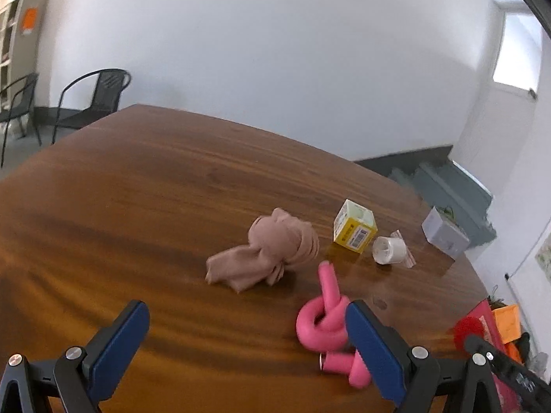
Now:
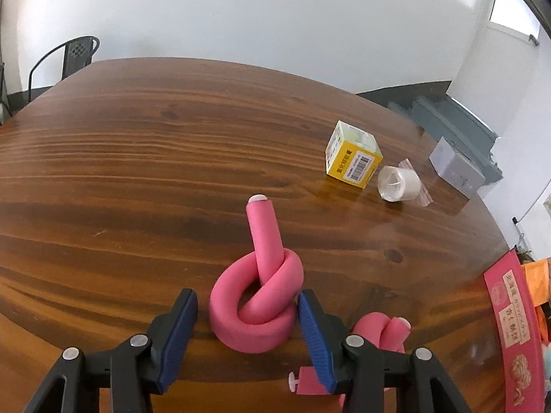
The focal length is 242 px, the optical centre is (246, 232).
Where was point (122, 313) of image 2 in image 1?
[188, 325]
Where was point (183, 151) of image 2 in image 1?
[226, 212]
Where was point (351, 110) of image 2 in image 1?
[358, 183]
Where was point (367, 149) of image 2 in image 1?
[366, 224]
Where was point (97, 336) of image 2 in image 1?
[167, 339]
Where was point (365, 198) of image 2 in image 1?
[362, 261]
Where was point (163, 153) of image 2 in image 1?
[211, 211]
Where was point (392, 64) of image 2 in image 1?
[398, 130]
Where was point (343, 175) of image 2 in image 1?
[346, 243]
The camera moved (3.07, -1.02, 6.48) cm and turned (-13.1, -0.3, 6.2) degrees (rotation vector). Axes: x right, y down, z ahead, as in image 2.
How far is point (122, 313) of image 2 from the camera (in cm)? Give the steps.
Same point in image 1: (188, 325)
Lens distortion: too large to triangulate
Estimated depth ≈ 11.4 cm
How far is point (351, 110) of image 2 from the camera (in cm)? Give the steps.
Same point in image 1: (358, 183)
Lens distortion: too large to triangulate
Estimated depth ≈ 40.6 cm
